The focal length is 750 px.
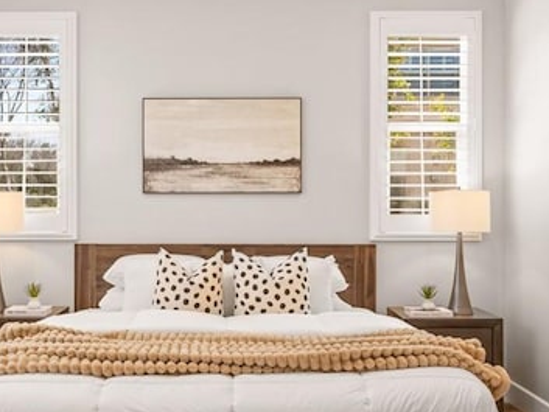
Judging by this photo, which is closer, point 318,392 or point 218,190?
point 318,392

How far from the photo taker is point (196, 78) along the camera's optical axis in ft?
16.1

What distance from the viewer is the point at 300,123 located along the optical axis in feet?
16.1

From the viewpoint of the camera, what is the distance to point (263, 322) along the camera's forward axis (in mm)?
3576

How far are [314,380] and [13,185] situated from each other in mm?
2859

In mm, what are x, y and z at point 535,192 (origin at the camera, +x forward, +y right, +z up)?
(4520, 1528, 83)

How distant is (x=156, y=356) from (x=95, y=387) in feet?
0.86

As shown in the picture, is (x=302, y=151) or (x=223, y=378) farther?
(x=302, y=151)

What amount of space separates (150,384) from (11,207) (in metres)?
2.08

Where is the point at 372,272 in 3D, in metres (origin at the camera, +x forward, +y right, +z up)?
(4.89, 0.63, -0.43)

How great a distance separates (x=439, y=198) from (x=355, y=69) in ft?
3.36

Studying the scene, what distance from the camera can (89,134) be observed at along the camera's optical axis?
15.9 ft

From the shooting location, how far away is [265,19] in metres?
4.91

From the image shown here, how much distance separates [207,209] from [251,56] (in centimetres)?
104

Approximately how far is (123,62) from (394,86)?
1.77m

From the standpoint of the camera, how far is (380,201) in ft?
16.1

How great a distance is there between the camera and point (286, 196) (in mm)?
4915

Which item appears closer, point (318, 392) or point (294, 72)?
point (318, 392)

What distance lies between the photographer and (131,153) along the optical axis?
16.0 feet

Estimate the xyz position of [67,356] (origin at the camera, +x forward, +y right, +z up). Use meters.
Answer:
(2.86, -0.80, -0.58)

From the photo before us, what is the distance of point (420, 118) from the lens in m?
4.95
